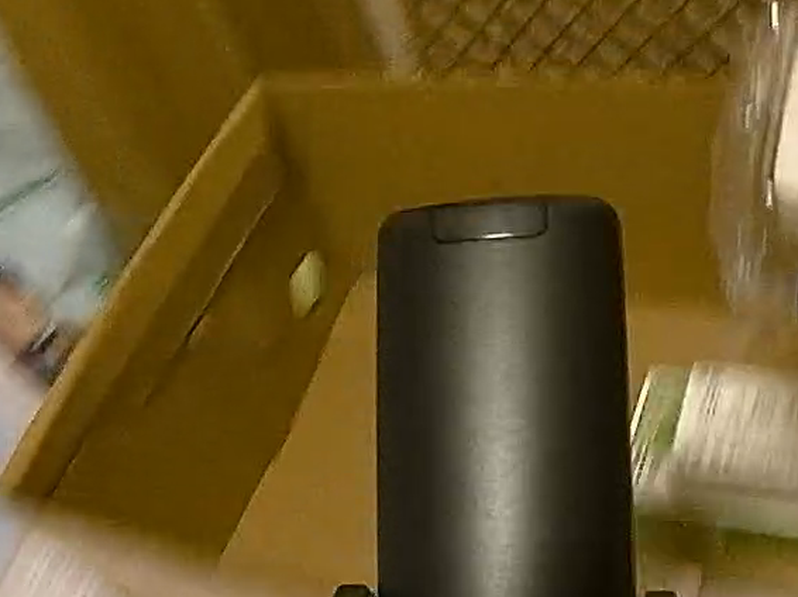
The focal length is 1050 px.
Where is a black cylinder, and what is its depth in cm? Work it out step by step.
Position in the image: (508, 580)
Endpoints: (379, 552), (631, 546)
Size in the image = √((631 − 379)² + (552 − 546)²) = 252 px
Physical size ≈ 3.7 cm
Distance from the camera = focal length × physical size ÷ size in the image = 1050 × 3.7 ÷ 252 = 15.4 cm
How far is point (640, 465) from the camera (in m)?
0.371
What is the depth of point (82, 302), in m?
0.428
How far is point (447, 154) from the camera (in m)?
0.422
